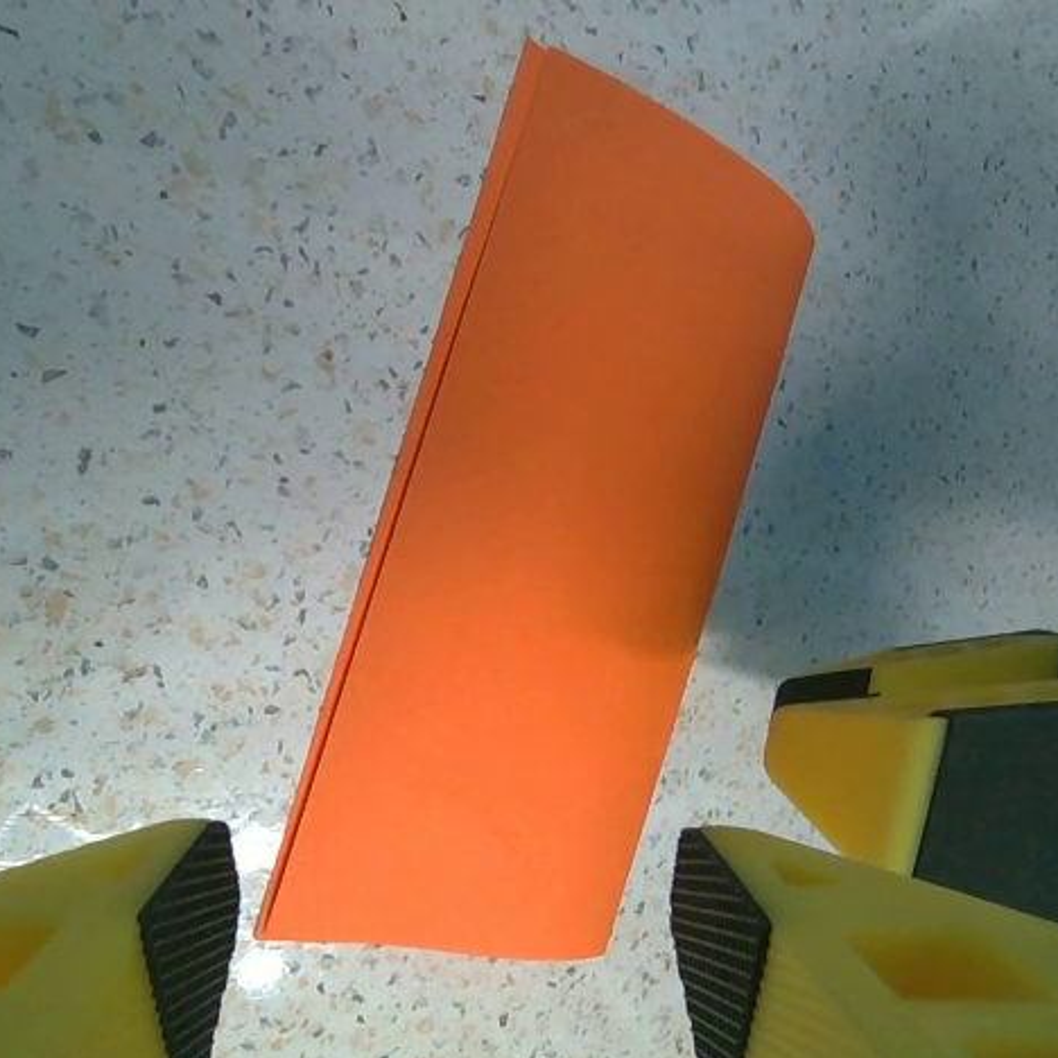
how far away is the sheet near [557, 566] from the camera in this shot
200 millimetres
